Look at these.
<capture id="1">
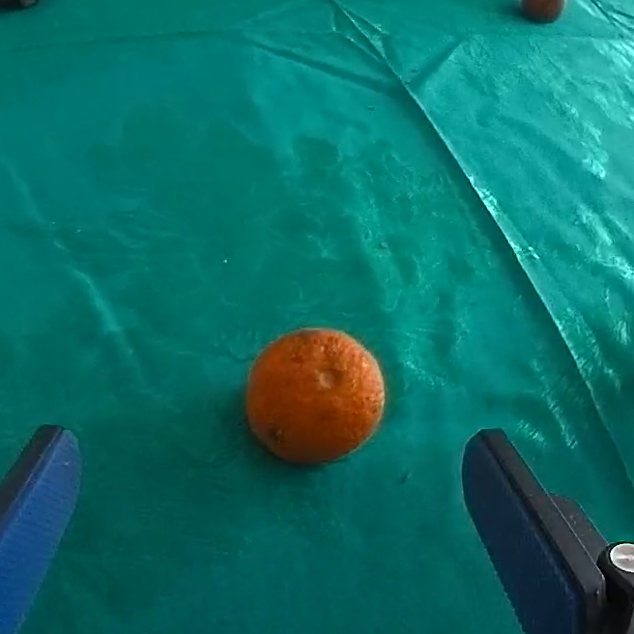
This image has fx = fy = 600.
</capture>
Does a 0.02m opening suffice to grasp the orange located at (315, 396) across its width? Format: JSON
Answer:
{"result": false}
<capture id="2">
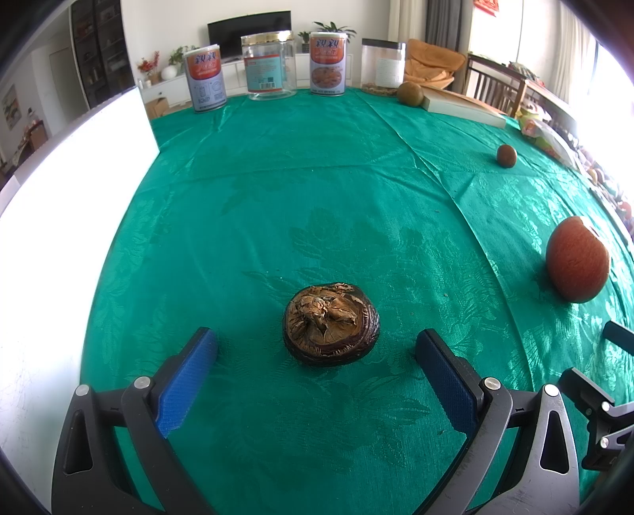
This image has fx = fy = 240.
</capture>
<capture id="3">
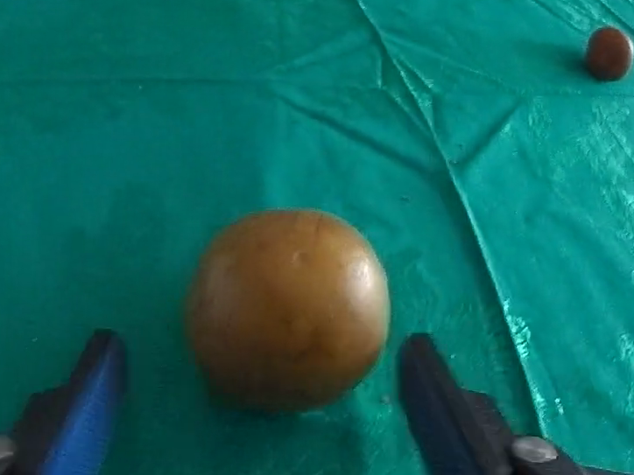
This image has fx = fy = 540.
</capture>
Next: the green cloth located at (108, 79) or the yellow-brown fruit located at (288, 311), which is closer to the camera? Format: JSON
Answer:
{"result": "yellow-brown fruit"}
